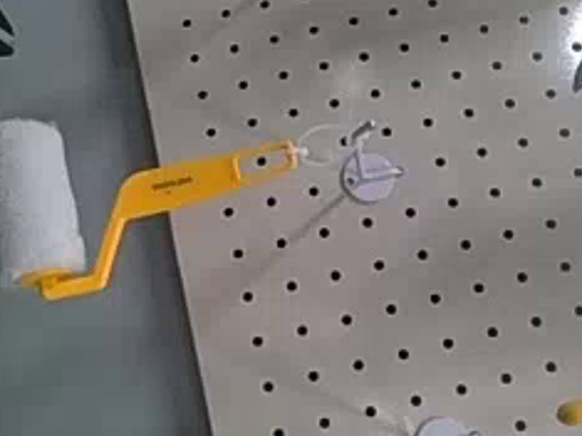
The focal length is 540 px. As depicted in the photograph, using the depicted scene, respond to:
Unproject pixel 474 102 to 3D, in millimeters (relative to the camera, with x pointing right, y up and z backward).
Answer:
(134, 84, -404)

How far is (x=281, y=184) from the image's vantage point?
386 millimetres

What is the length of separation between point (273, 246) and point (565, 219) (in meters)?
0.205

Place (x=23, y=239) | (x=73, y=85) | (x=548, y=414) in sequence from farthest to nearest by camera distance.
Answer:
(x=73, y=85)
(x=548, y=414)
(x=23, y=239)

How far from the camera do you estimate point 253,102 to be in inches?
15.94

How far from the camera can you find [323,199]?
0.381 meters

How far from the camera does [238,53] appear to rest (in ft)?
1.363

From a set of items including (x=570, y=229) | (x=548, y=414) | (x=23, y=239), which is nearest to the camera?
(x=23, y=239)

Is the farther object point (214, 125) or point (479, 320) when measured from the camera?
point (214, 125)

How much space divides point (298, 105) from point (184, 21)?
114 millimetres

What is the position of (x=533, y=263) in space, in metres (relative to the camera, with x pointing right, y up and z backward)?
(0.167, -0.032, -0.373)

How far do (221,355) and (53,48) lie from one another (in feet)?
0.913

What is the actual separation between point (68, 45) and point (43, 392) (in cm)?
26.8

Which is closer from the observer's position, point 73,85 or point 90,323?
point 90,323

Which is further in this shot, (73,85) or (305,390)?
(73,85)

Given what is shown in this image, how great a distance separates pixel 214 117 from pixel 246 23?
0.268 feet

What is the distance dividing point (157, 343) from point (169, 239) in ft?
0.246

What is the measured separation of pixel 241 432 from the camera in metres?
0.340

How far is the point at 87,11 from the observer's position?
43.5 cm

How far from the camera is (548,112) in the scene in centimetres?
40.1

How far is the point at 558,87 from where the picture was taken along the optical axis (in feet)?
1.333

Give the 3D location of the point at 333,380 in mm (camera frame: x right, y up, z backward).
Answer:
(27, -107, -348)

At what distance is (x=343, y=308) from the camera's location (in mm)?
361
